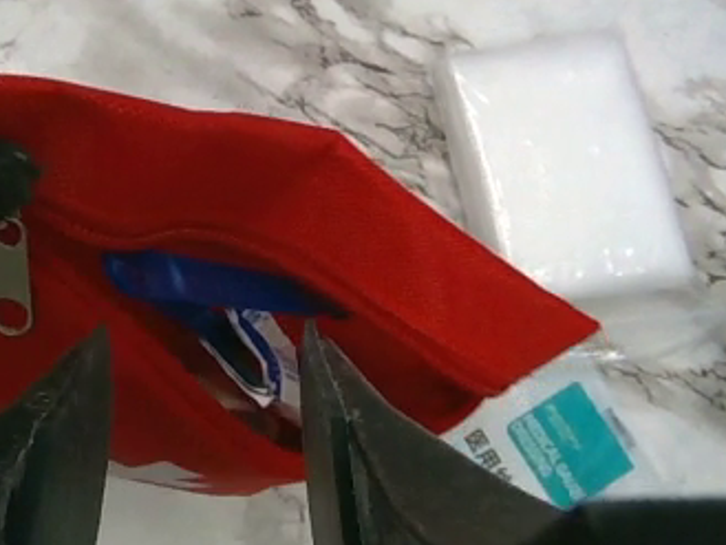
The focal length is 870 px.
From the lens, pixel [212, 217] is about 6.3 in away.
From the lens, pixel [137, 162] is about 5.4 in away.
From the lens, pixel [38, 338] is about 6.0 in away.
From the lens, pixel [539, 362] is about 8.6 in away.
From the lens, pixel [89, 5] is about 12.6 in away.
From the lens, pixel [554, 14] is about 13.6 in away.
